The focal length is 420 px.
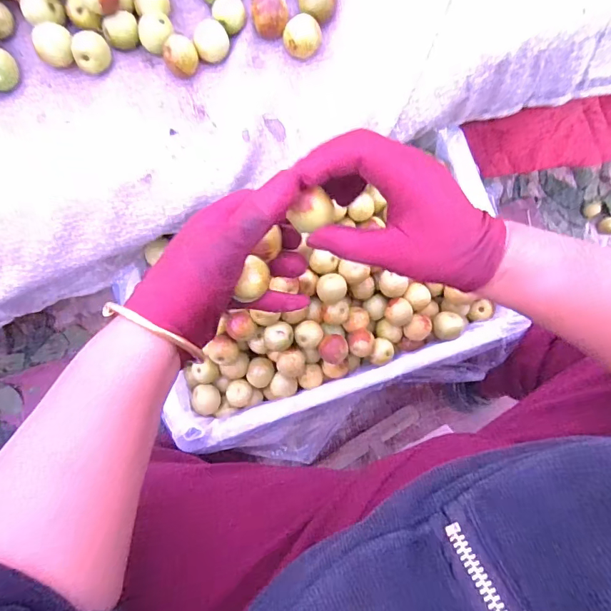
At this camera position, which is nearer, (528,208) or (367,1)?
(367,1)

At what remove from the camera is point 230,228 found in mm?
235

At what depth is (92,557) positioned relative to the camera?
19.0cm

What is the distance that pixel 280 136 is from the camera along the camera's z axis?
377 millimetres

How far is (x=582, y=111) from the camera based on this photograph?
54.2cm

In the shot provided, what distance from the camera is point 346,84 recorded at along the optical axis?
0.387 m

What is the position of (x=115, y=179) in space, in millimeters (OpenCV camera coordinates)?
(-157, -104, 344)

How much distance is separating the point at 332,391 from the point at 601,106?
0.503 metres

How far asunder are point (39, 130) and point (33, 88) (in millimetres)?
43

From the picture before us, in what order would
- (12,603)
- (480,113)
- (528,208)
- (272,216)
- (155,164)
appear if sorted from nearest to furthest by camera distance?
1. (12,603)
2. (272,216)
3. (155,164)
4. (480,113)
5. (528,208)

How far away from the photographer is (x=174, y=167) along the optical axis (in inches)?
13.92

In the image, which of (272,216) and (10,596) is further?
(272,216)

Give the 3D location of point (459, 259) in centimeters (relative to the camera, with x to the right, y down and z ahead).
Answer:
(9.4, -2.8, 25.3)

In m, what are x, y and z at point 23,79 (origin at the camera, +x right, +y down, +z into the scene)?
(-0.250, -0.201, 0.369)

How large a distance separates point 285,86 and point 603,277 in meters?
0.300

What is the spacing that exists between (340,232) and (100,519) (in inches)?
7.91

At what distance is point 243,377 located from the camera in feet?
1.532

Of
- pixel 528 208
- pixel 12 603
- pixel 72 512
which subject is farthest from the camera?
pixel 528 208

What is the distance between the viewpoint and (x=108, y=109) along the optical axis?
0.358m

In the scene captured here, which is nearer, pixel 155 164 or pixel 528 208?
pixel 155 164

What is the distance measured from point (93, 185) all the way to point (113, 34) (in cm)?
13.7

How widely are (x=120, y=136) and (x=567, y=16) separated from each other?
16.19 inches

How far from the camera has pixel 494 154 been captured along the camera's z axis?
565 mm
